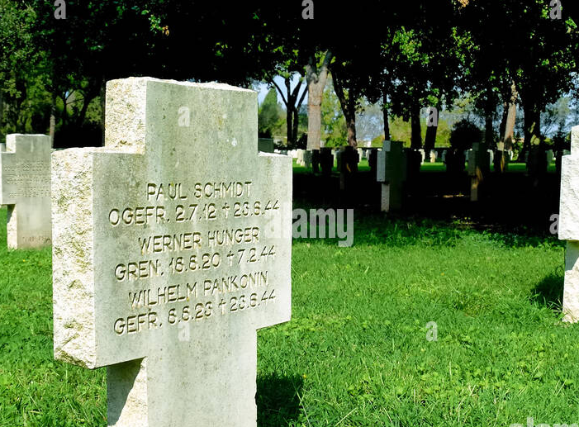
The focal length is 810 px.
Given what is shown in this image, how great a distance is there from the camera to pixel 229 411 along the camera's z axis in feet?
11.8

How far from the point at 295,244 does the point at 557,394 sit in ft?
22.8

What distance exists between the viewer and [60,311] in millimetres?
3026

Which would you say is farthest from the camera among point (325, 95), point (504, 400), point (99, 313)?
point (325, 95)

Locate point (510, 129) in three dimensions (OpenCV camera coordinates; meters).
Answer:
(12.70, -4.81, 46.37)

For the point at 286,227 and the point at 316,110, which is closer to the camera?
the point at 286,227

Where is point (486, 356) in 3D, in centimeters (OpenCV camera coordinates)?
(141, 102, 569)

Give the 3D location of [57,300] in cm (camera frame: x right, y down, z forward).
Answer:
(-87, 33, 304)

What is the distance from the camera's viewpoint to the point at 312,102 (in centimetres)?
3841

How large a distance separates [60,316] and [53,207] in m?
0.41

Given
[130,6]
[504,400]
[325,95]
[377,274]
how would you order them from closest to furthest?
[504,400], [377,274], [130,6], [325,95]

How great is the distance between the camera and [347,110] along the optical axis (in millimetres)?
40112

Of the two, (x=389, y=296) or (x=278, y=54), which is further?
(x=278, y=54)

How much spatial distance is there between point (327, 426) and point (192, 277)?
58.7 inches

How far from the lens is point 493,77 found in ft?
81.4

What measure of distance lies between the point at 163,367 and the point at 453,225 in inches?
449

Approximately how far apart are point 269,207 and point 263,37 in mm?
15343

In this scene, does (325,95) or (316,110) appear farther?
(325,95)

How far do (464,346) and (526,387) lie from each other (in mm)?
1055

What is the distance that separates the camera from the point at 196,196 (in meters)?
3.38

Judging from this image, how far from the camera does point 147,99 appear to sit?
3129 millimetres

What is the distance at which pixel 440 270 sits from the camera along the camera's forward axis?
934 cm

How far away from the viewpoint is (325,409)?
15.1ft
